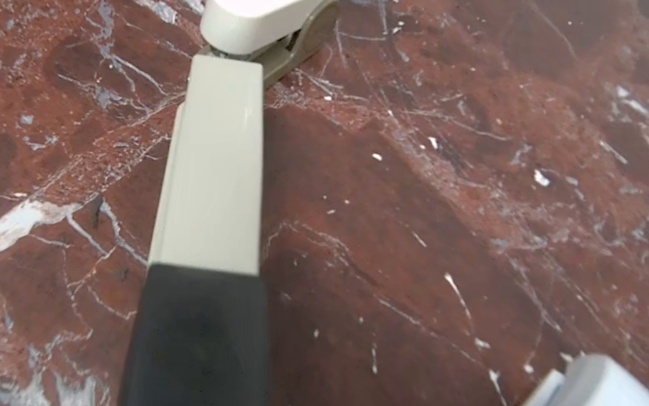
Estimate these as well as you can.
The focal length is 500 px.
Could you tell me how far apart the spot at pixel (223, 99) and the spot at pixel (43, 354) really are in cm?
8.7 cm

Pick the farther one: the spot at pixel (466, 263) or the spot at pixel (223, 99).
the spot at pixel (466, 263)

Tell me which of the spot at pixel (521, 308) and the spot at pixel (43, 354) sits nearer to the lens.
the spot at pixel (43, 354)

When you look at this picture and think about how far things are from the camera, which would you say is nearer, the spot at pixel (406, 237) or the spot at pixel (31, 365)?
the spot at pixel (31, 365)

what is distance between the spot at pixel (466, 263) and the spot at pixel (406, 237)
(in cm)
2.1 cm

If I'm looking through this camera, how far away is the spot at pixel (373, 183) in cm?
19.3 cm

